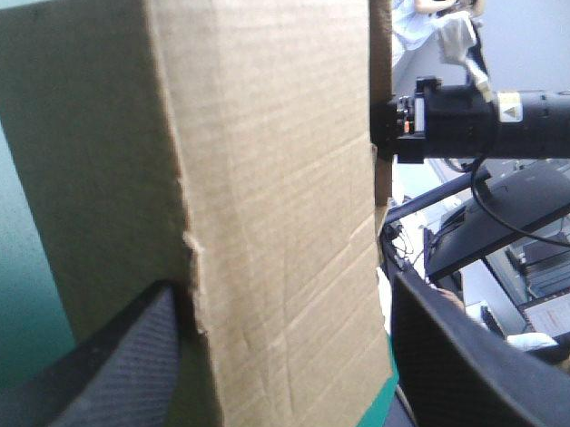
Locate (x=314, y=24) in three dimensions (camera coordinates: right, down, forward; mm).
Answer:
(10, -61, 143)

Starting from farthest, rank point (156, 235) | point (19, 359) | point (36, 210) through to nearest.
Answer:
point (19, 359)
point (36, 210)
point (156, 235)

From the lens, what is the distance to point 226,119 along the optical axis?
0.373ft

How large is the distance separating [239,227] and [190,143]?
2.9 centimetres

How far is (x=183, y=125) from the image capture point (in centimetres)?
10.3

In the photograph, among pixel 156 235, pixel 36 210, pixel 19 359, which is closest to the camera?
pixel 156 235

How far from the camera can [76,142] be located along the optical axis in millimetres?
120

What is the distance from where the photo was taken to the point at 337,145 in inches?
6.41

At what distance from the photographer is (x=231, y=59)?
0.113 metres

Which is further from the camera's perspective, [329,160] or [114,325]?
[329,160]

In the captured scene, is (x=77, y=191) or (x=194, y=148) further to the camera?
(x=77, y=191)

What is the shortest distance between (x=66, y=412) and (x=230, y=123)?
0.074 meters

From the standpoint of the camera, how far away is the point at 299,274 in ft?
0.492

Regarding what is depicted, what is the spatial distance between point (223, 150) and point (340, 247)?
7.5cm

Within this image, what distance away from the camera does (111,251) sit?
12.9cm

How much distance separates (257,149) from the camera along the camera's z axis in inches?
4.93

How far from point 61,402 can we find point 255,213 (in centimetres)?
7.1

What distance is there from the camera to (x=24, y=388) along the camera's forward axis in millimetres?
71

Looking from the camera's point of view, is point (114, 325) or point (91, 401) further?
point (114, 325)

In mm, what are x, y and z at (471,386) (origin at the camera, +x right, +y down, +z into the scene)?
(30, 28, 76)

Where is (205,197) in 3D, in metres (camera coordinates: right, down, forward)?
(-0.020, -0.004, 0.111)

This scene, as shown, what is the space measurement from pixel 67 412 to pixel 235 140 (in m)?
0.073

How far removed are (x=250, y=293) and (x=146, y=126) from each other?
2.17 inches
